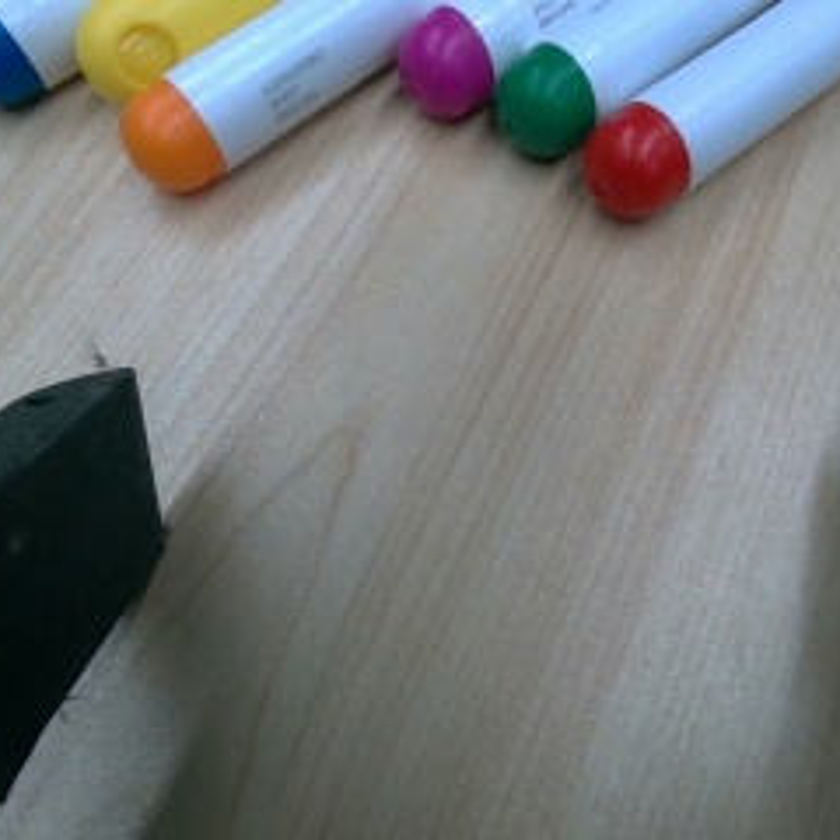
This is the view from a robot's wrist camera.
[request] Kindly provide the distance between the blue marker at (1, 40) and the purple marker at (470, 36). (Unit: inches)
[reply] I'd say 2.7 in.
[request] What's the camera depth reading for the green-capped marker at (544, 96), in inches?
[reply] 4.2 in from the camera.
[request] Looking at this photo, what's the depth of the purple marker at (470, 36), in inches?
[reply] Roughly 4.3 in.
